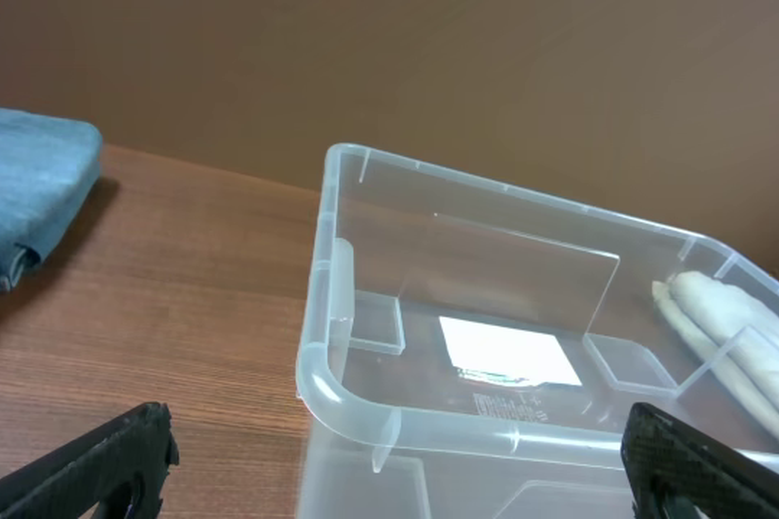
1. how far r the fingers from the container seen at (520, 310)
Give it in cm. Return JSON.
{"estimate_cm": 38.5}
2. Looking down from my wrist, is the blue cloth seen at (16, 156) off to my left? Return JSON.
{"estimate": true}
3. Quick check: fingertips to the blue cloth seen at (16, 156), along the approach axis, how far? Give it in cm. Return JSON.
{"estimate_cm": 30.8}
